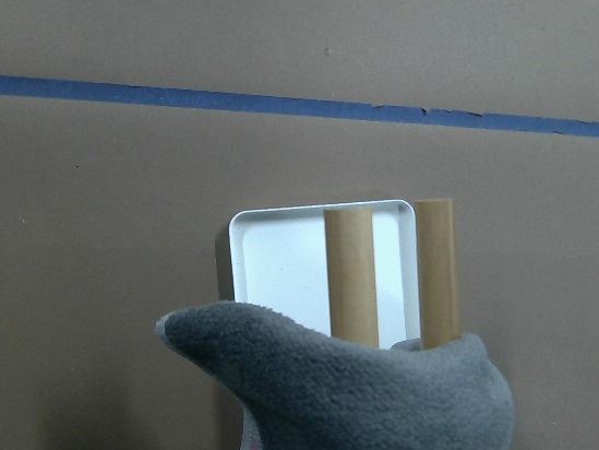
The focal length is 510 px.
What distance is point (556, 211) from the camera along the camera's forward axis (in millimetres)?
312

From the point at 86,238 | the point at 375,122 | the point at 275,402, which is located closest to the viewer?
the point at 275,402

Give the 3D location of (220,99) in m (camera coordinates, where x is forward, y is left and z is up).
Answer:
(0.281, 0.043, 0.068)

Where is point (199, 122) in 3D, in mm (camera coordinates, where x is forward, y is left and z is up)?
(279, 55, 55)

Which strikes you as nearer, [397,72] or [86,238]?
[86,238]

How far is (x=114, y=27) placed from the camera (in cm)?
27.3

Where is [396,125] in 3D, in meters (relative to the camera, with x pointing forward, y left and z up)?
(0.296, -0.057, 0.058)

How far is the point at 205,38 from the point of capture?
0.28 metres

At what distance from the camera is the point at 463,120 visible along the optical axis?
302 mm

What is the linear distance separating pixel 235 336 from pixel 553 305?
0.24m

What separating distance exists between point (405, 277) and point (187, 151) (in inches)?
5.64

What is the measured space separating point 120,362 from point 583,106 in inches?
12.35

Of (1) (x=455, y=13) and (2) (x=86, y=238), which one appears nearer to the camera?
(2) (x=86, y=238)

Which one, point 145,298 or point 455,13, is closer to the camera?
point 145,298

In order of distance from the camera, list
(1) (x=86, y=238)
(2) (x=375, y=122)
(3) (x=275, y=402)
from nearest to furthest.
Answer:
(3) (x=275, y=402), (1) (x=86, y=238), (2) (x=375, y=122)

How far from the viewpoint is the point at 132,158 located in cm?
27.4

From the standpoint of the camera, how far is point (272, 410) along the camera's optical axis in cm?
15.4

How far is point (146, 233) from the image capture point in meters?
0.28

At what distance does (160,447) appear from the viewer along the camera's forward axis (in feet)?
0.90

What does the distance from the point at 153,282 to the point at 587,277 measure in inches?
10.40

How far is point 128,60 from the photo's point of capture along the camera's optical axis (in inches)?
10.77

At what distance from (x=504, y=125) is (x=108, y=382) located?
0.888 feet

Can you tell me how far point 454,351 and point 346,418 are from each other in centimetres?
4.7
